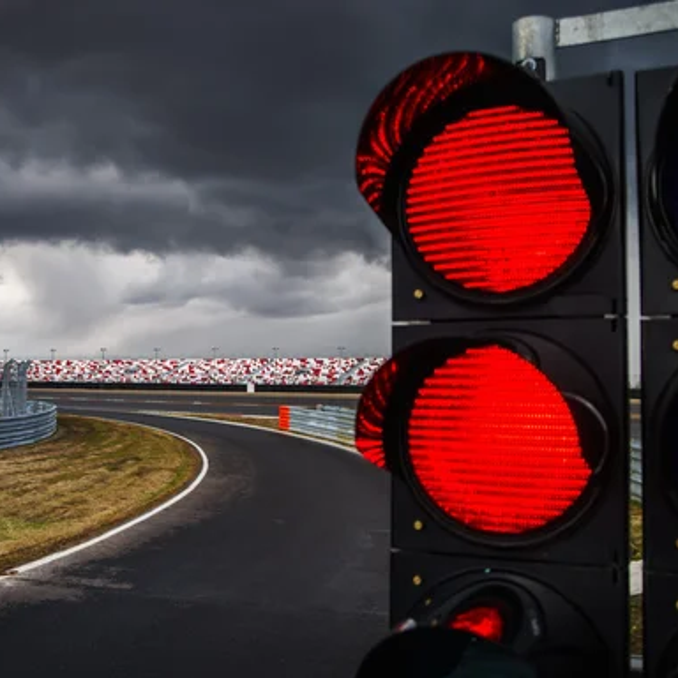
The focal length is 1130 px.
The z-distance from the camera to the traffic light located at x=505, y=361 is 119 cm.
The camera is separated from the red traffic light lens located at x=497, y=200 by 119 cm.
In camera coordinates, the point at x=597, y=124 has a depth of 118 cm.
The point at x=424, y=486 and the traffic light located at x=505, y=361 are 16 cm apart.
